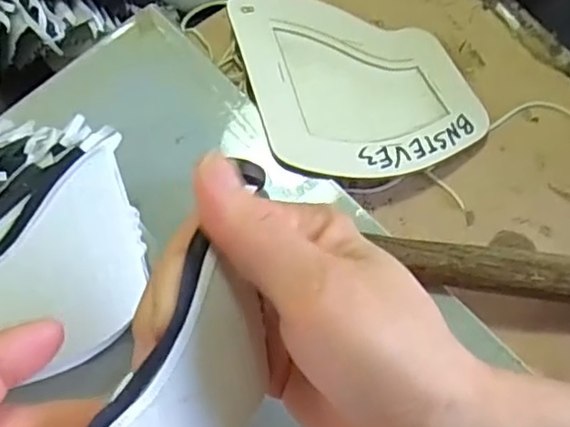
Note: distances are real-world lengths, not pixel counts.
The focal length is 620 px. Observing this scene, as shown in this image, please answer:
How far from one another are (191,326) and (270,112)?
16.8 centimetres

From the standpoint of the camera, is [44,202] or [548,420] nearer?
[548,420]

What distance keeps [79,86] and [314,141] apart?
0.13m

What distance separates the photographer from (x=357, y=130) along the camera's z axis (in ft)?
1.08

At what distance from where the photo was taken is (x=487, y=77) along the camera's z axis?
1.178 feet

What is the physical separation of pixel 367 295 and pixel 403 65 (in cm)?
20.9

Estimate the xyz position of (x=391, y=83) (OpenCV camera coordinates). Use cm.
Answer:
(6.0, -7.3, 34.8)

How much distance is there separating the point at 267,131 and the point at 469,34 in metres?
0.14

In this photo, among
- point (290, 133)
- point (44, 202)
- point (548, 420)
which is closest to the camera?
point (548, 420)

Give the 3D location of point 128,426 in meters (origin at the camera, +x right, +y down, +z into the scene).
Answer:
(-0.044, 0.060, 0.176)

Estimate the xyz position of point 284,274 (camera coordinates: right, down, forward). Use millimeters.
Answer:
(0, 17, 177)

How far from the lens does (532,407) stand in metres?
0.19

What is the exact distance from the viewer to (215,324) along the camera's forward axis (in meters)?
0.19

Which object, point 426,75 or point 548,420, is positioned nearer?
point 548,420

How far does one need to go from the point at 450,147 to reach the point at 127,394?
222mm

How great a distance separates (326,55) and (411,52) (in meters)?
0.05

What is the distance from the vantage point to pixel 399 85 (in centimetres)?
34.8

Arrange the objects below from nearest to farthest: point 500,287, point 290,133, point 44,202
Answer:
point 44,202 < point 500,287 < point 290,133

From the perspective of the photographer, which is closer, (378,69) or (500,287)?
(500,287)

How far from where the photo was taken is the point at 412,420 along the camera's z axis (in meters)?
0.18

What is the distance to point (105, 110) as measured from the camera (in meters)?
0.33

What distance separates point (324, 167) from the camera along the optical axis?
317 mm

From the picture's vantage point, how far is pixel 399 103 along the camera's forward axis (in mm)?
343
